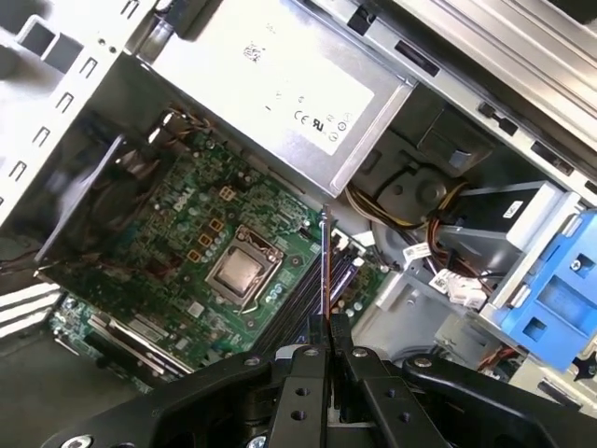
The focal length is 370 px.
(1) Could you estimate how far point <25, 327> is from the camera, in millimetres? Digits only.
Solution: 335
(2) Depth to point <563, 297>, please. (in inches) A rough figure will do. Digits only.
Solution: 8
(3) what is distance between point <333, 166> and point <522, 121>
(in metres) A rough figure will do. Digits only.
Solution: 0.10
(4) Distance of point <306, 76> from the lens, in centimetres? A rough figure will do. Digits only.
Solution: 21
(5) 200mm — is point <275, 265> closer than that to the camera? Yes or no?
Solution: No
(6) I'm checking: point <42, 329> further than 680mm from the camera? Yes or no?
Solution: No
